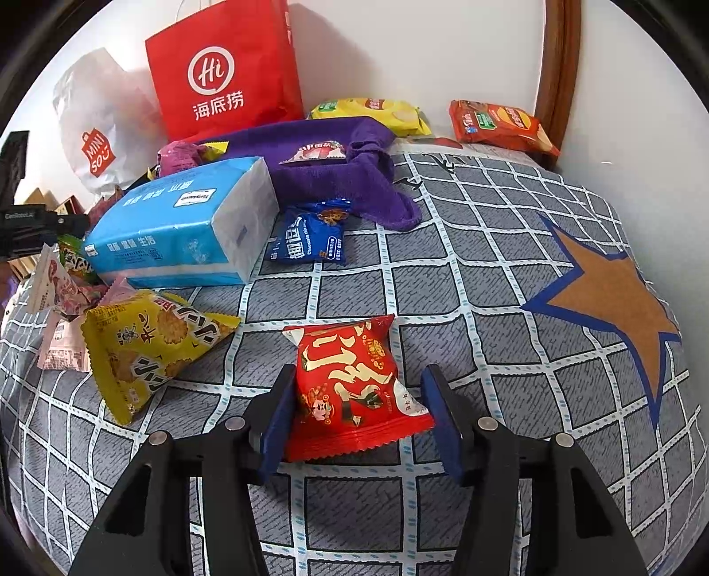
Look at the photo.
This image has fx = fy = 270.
Query: How far away does the blue tissue pack at (177, 226) sit from the point where this was shot in metres? Roughly is fine.
Result: Roughly 0.12 metres.
Query: How far back is the blue packet at (309, 239) relative to the surface at (535, 388), as seen by the camera in metres? Roughly is fine.
Result: I'd say 0.06 metres.
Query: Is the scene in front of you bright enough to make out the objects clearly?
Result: Yes, the scene is well lit and the objects are easy to make out.
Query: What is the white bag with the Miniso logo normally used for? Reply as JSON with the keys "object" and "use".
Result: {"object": "white Miniso bag", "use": "carrying shopping"}
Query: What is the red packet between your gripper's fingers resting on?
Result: It is resting on the grey and white checked cloth.
